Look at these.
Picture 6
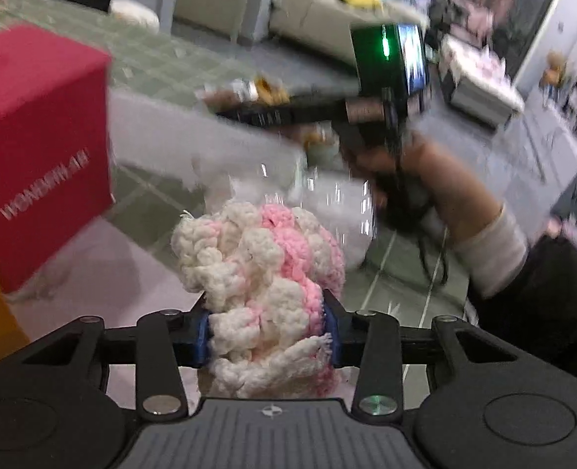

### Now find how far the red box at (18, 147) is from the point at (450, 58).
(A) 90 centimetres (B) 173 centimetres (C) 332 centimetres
C

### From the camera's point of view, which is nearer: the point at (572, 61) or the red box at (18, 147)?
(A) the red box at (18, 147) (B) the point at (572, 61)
A

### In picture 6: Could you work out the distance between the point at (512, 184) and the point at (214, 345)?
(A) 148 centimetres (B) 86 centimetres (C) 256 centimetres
C

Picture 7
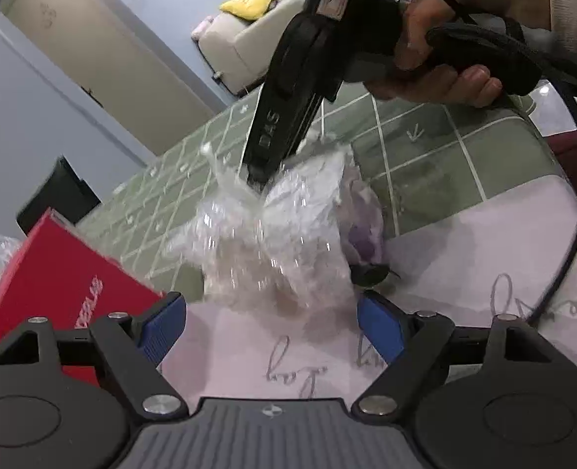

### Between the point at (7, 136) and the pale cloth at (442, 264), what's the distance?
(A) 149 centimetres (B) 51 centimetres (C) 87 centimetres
A

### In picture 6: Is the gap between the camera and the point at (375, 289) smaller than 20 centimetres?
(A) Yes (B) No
B

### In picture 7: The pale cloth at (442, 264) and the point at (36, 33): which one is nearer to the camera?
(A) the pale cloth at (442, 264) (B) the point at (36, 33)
A

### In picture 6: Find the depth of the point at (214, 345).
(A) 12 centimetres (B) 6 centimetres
A

